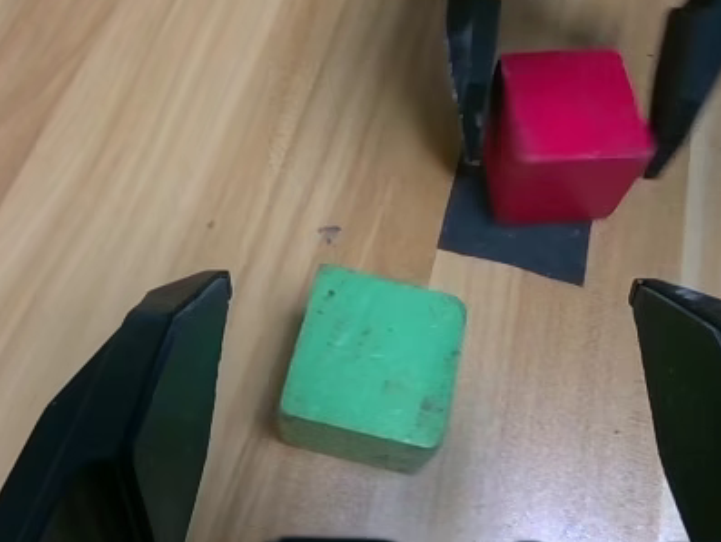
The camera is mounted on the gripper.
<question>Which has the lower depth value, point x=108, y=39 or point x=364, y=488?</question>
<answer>point x=364, y=488</answer>
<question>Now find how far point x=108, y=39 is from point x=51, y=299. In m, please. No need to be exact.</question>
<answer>0.10 metres</answer>
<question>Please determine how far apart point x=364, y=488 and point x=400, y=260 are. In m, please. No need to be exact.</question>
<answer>0.07 metres</answer>
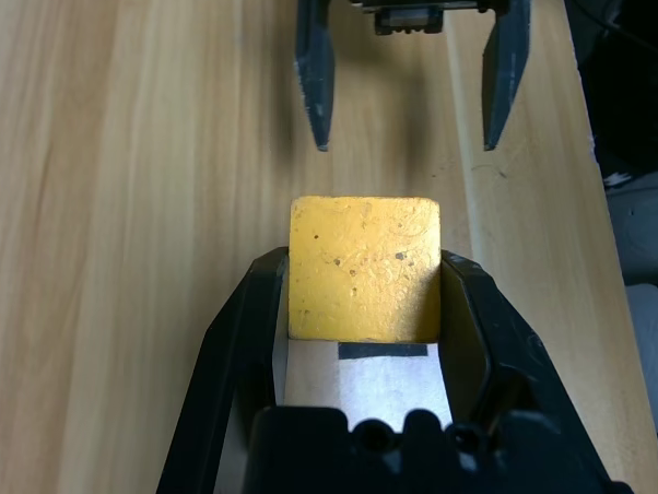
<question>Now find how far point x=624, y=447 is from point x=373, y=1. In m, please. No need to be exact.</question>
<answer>0.26 metres</answer>
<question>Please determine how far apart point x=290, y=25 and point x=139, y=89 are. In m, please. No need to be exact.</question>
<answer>0.10 metres</answer>
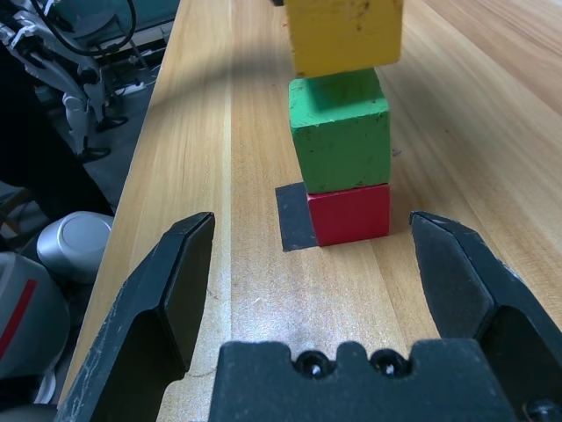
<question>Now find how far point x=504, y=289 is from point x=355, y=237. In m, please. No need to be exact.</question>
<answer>0.10 metres</answer>
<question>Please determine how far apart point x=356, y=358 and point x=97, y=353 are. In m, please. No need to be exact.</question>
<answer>0.05 metres</answer>
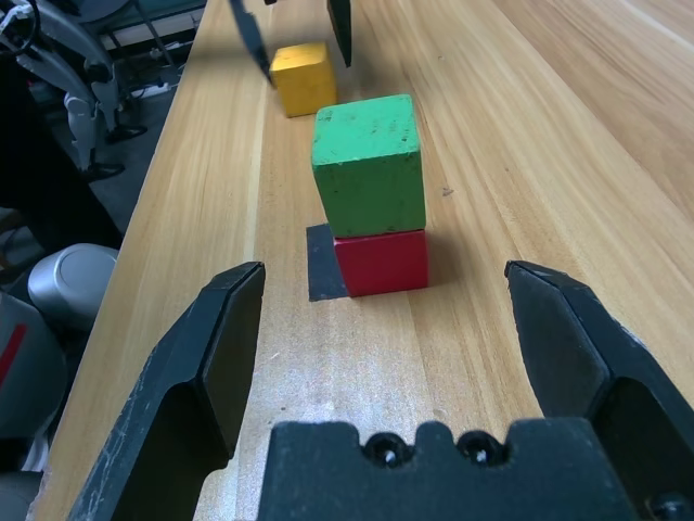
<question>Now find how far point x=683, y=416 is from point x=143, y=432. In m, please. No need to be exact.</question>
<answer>0.09 metres</answer>
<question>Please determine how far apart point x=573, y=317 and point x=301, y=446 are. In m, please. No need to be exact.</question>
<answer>0.06 metres</answer>
